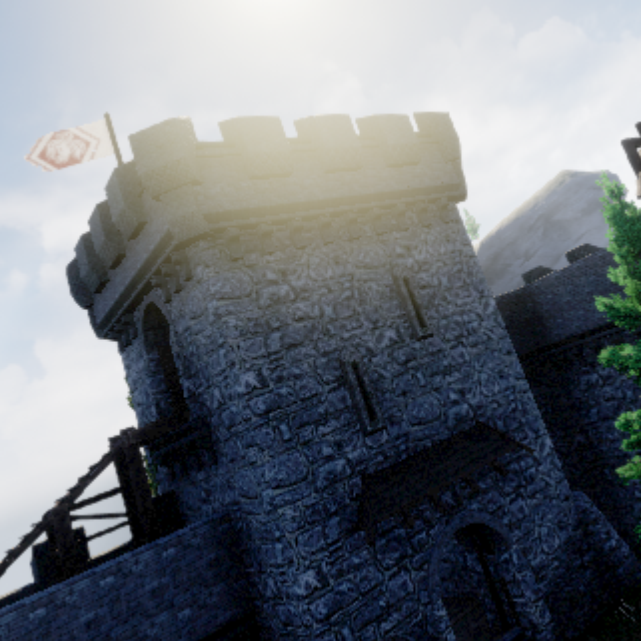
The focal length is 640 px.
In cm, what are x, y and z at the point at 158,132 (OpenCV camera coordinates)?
(-428, -508, 1727)

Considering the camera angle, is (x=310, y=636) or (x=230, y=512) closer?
(x=310, y=636)

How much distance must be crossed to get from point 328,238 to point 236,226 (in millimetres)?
2932

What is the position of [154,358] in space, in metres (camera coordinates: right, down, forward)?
(-5.43, 1.07, 22.98)

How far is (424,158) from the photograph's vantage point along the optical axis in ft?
71.6

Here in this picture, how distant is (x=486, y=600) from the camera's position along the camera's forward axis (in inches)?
822

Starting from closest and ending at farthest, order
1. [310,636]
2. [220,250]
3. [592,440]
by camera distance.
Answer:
[310,636], [220,250], [592,440]

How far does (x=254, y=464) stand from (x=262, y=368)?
2.35 metres

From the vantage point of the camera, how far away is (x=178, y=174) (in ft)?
56.5

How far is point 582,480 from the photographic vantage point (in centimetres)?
2544

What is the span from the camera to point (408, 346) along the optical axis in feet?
65.2

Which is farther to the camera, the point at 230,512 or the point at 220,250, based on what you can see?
the point at 230,512

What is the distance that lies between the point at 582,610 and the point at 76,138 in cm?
2265

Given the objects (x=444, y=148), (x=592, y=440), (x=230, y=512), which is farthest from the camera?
(x=592, y=440)

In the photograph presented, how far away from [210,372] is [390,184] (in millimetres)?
8113

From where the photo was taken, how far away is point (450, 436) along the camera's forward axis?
19641 mm

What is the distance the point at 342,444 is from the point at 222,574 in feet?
15.4

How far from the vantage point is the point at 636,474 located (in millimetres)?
13613

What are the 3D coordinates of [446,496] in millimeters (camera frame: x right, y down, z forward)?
(3671, 4922, 19022)

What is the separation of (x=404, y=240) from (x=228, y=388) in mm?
7443

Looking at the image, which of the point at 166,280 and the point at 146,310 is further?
the point at 146,310

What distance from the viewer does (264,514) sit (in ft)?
56.9

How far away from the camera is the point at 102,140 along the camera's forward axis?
23.4m
